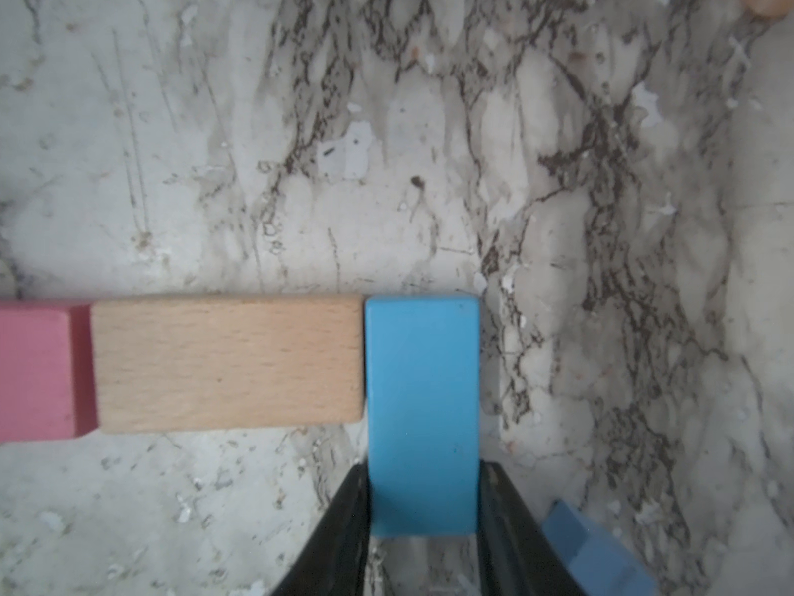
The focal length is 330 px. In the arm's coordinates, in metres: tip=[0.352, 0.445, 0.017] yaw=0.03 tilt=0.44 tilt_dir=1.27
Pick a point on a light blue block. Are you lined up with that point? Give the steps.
Light blue block: at (423, 407)
Going straight down, the gripper lands at: (418, 486)
Error right in the picture ≈ -0.001 m
Error up in the picture ≈ 0.025 m
Picture right, in the arm's axes = (cos(yaw), sin(yaw)) = (cos(0.03), sin(0.03)) = (1.000, 0.030)
Picture up, in the arm's axes = (-sin(yaw), cos(yaw)) = (-0.030, 1.000)
Move = error right · picture right + error up · picture up = -0.001 · (1.000, 0.030) + 0.025 · (-0.030, 1.000) = (-0.002, 0.025) m
New position = tip + move = (0.352, 0.445) + (-0.002, 0.025) = (0.350, 0.470) m
Distance to move = √((-0.002)² + 0.025²) = 0.025 m
Lined up (within 0.02 m)? 0.025 ≥ 0.02, so no
